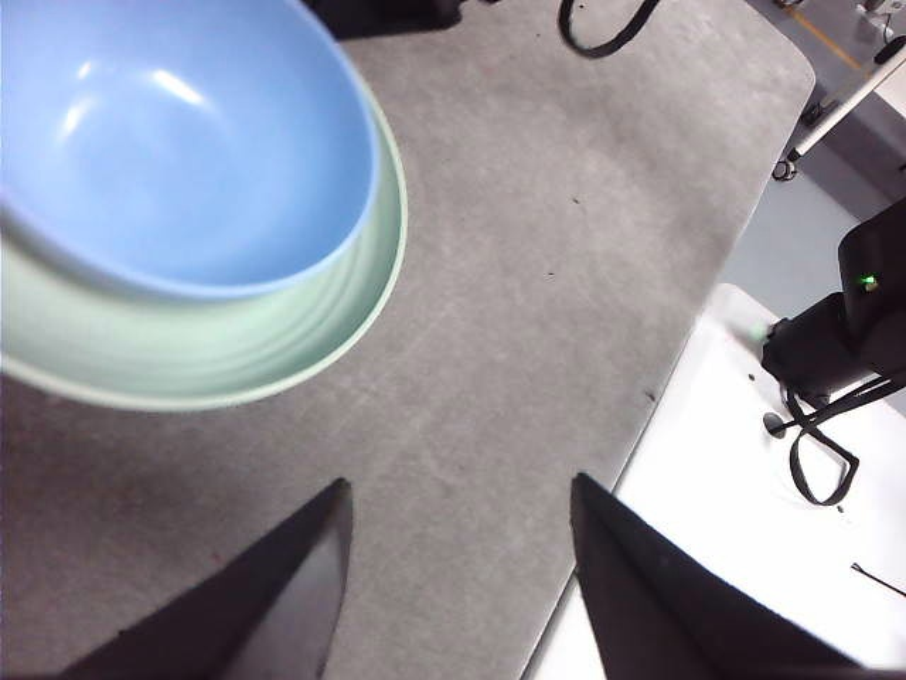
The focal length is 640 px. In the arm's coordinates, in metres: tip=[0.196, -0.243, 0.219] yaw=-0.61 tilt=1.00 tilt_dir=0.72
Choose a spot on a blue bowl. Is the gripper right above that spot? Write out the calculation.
Blue bowl: pixel (190, 142)
Going straight down, the gripper lands at: (310, 653)
Error right in the picture ≈ -0.089 m
Error up in the picture ≈ 0.182 m
Picture right, in the arm's axes = (cos(yaw), sin(yaw)) = (cos(-0.61), sin(-0.61)) = (0.820, -0.573)
Picture up, in the arm's axes = (-sin(yaw), cos(yaw)) = (0.573, 0.820)
Move = error right × picture right + error up × picture up = -0.089 × (0.820, -0.573) + 0.182 × (0.573, 0.820) = (0.031, 0.200) m
Target = tip + move = (0.196, -0.243) + (0.031, 0.200) = (0.227, -0.043) m
Distance to move = √(0.031² + 0.200²) = 0.202 m
Lined up (within 0.02 m)? 0.202 ≥ 0.02, so no
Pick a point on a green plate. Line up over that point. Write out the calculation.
Green plate: pixel (79, 340)
Going straight down, the gripper lands at: (310, 653)
Error right in the picture ≈ -0.107 m
Error up in the picture ≈ 0.090 m
Picture right, in the arm's axes = (cos(yaw), sin(yaw)) = (cos(-0.61), sin(-0.61)) = (0.820, -0.573)
Picture up, in the arm's axes = (-sin(yaw), cos(yaw)) = (0.573, 0.820)
Move = error right × picture right + error up × picture up = -0.107 × (0.820, -0.573) + 0.090 × (0.573, 0.820) = (-0.036, 0.135) m
Target = tip + move = (0.196, -0.243) + (-0.036, 0.135) = (0.160, -0.108) m
Distance to move = √((-0.036)² + 0.135²) = 0.140 m
Already lined up (within 0.02 m)? 0.140 ≥ 0.02, so no
